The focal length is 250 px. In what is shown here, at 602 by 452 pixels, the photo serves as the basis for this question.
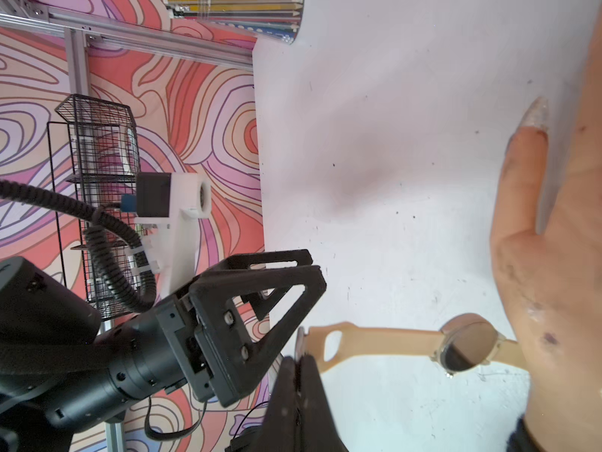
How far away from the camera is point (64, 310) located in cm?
16.4

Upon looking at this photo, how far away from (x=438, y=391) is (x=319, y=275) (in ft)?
0.486

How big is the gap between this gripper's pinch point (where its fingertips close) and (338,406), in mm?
341

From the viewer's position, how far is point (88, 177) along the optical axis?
49.0 centimetres

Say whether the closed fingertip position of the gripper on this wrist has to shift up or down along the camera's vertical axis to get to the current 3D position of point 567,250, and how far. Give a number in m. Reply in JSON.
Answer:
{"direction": "up", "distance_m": 0.040}

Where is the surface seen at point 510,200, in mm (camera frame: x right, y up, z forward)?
(108, 12, 126)

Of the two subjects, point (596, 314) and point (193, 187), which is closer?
point (596, 314)

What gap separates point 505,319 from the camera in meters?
0.162

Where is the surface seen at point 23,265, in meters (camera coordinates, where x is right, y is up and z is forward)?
(-0.163, -0.022, 0.153)

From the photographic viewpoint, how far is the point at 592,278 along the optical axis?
10.1 cm

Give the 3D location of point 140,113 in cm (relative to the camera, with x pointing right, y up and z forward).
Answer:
(-36.9, 24.1, 59.4)

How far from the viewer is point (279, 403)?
0.231 ft

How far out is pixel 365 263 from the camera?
0.954 feet

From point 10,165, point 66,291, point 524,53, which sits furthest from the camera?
point 10,165

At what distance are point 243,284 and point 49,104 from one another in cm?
64.7

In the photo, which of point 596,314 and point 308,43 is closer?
point 596,314

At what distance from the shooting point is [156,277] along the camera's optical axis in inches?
7.74

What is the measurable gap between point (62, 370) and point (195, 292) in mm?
94

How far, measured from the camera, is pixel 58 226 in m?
0.530

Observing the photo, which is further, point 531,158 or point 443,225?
point 443,225

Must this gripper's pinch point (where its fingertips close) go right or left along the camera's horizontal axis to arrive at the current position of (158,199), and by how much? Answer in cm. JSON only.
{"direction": "left", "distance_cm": 11.2}

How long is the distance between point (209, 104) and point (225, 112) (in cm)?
4.2

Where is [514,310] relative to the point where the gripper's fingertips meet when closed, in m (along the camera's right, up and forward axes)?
(0.104, 0.011, 0.029)

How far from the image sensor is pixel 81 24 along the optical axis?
1.706 ft

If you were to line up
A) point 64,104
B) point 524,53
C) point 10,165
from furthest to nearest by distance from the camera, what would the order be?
point 10,165 → point 64,104 → point 524,53

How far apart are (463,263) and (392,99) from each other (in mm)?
152

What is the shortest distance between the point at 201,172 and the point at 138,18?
0.318 metres
